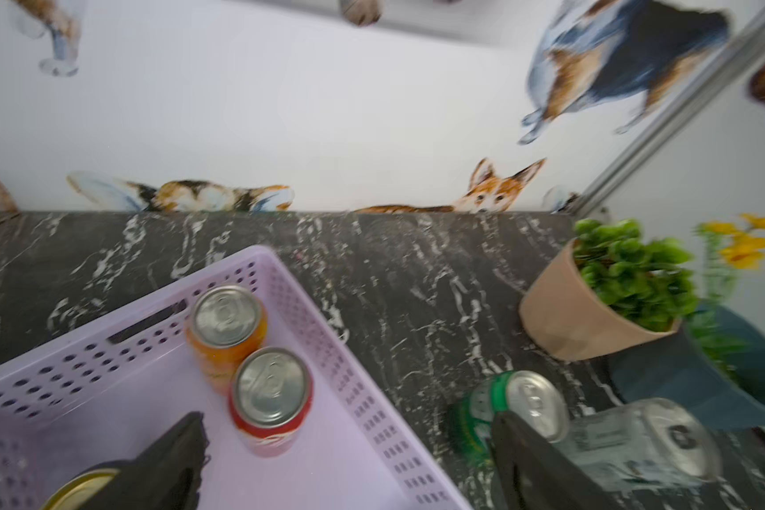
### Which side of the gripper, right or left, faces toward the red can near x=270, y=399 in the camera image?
Left

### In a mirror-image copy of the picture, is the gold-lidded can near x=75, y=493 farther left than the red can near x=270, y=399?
No

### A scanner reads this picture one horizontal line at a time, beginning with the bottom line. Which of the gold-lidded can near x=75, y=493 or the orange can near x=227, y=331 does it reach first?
The gold-lidded can

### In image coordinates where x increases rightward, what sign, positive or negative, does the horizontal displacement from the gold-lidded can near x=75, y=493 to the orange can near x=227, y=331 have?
Positive

